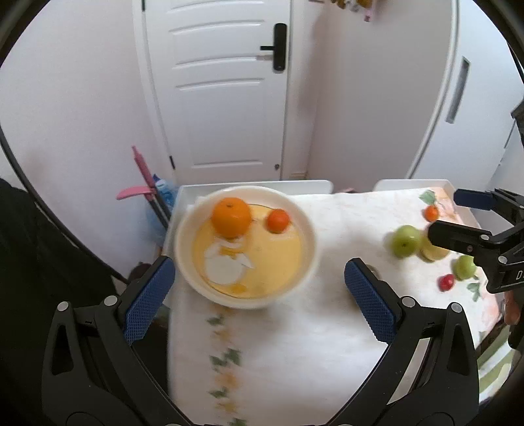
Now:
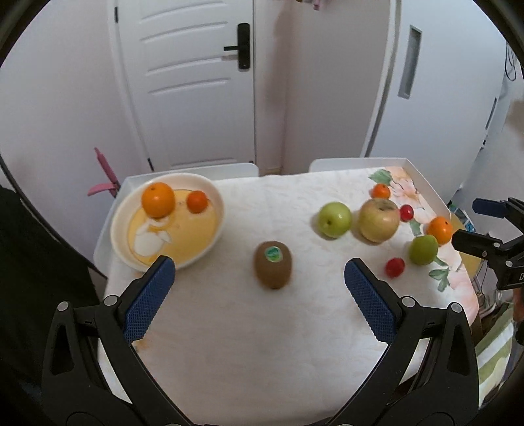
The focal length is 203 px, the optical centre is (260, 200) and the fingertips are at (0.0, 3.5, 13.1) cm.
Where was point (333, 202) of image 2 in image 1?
[406, 225]
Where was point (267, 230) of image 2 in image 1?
[349, 251]
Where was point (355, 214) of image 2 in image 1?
[420, 234]
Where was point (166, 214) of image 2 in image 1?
[240, 233]
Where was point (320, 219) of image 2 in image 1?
[395, 241]
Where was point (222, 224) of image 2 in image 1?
[316, 248]
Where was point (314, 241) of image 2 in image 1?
[389, 261]
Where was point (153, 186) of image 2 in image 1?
[229, 203]
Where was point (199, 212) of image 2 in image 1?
[280, 232]
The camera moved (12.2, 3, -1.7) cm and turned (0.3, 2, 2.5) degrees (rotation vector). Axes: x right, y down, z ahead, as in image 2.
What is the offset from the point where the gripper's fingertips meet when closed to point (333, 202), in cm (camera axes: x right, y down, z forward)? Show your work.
Same point in image 1: (406, 225)
Lens distortion: too large to triangulate
Estimated depth ≈ 28.5 cm
Right of the camera ≈ 10.7 cm
Down from the camera ≈ 0.3 cm
From the fingertips = (right, down, depth) − fingertips = (10.7, 0.3, 28.5) − (0.0, 3.5, 13.1) = (10.7, -3.2, 15.4) cm
Is that point where the fingertips would close? no
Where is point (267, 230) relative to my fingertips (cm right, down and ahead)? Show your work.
Same point in image 1: (349, 251)
Lens distortion: too large to triangulate
Estimated depth ≈ 30.9 cm
Right of the camera ≈ 0.9 cm
Down from the camera ≈ 4.5 cm
From the fingertips = (right, down, depth) − fingertips = (0.9, 4.5, 30.9) − (0.0, 3.5, 13.1) = (0.9, 1.0, 17.8) cm
Is that point where the fingertips would close? no
